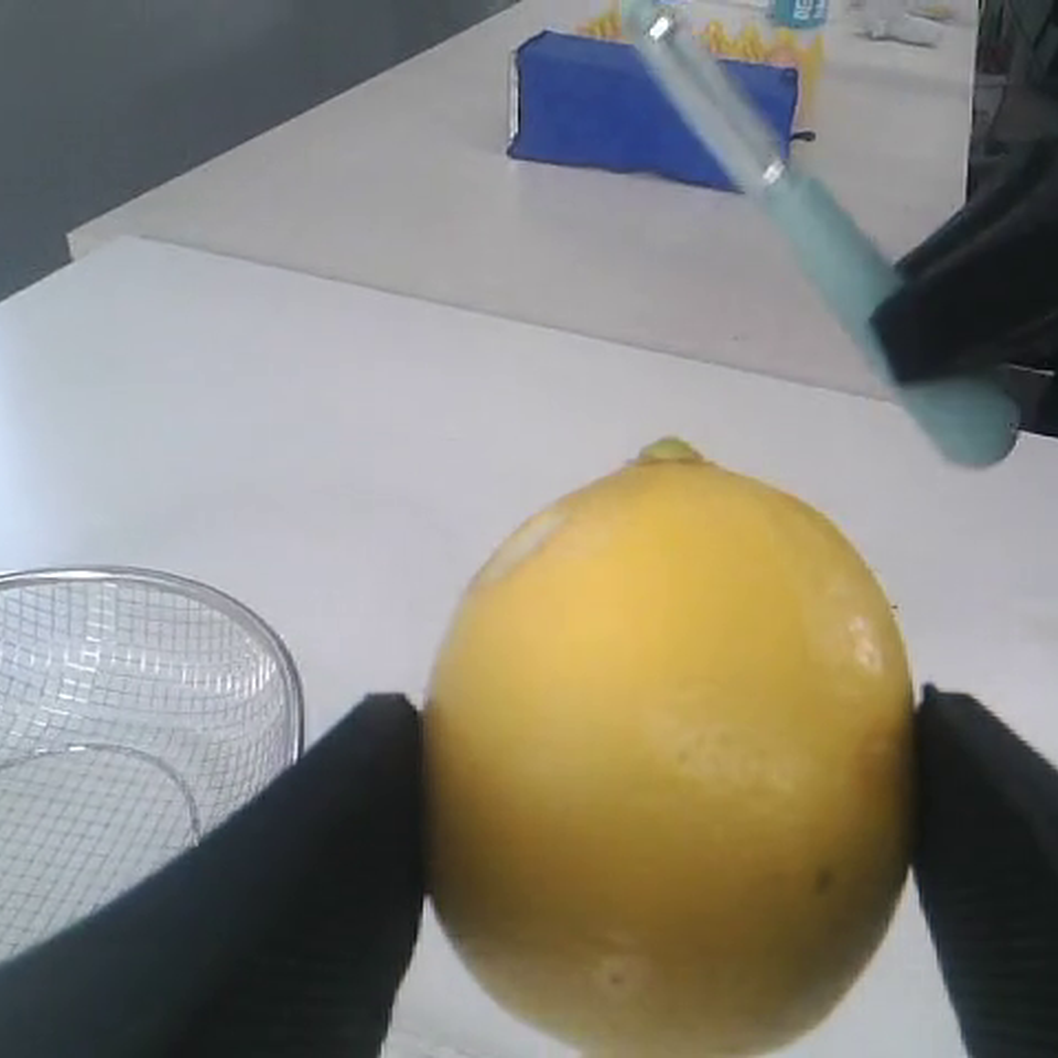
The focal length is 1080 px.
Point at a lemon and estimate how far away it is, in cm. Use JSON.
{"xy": [668, 699], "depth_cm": 9.8}
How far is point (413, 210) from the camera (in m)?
0.996
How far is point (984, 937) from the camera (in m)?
0.097
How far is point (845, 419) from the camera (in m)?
0.731
